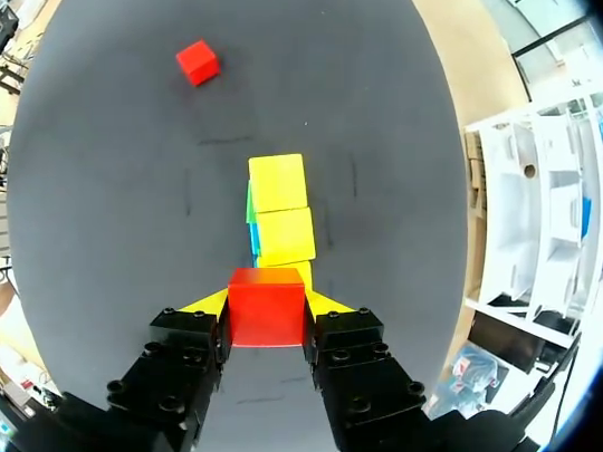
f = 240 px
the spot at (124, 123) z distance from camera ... 17.6 cm
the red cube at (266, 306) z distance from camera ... 9.6 cm
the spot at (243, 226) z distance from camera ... 21.3 cm
